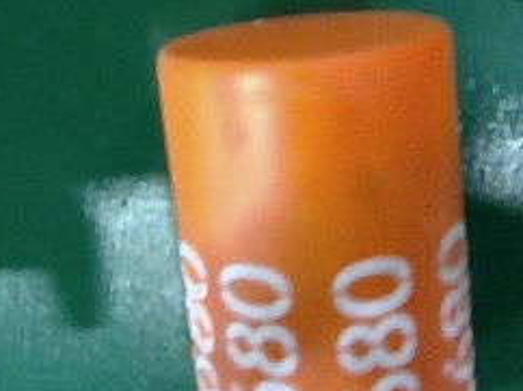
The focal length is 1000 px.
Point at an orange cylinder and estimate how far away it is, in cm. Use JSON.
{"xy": [310, 126], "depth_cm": 13.9}
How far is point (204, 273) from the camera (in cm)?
15.3
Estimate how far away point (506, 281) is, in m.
0.19
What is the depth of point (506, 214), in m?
0.18
